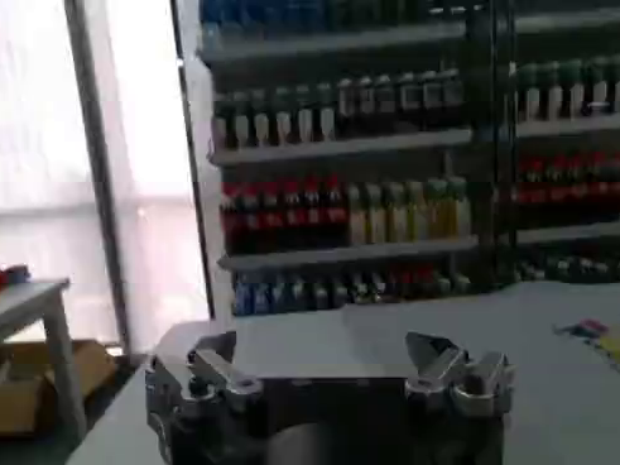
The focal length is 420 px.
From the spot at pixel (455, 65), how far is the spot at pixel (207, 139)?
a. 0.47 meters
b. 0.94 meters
b
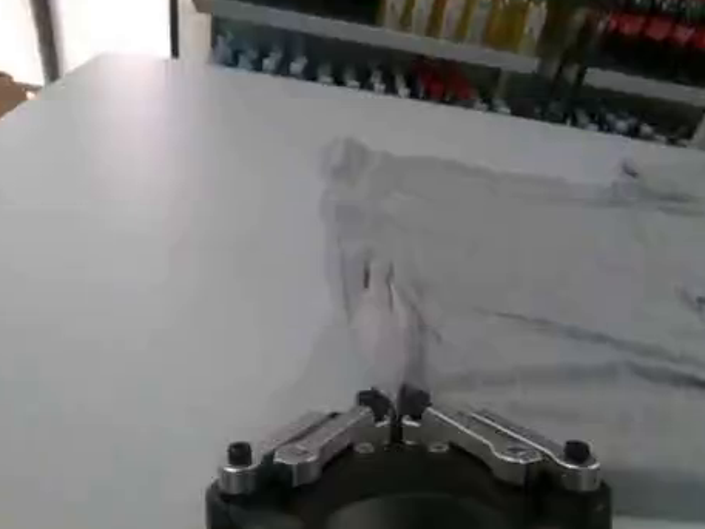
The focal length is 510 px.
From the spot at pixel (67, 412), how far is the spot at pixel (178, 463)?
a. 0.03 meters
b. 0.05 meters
b
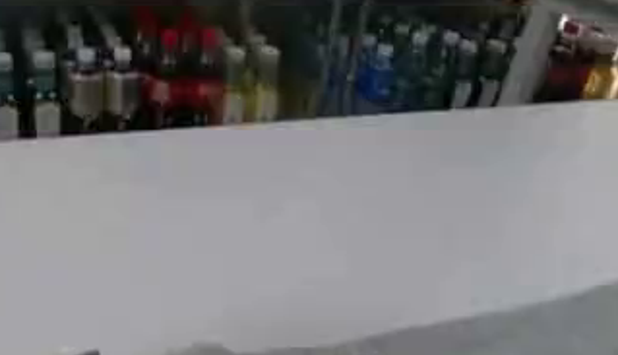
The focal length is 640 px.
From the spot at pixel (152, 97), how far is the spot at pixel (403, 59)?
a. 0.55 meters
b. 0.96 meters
a
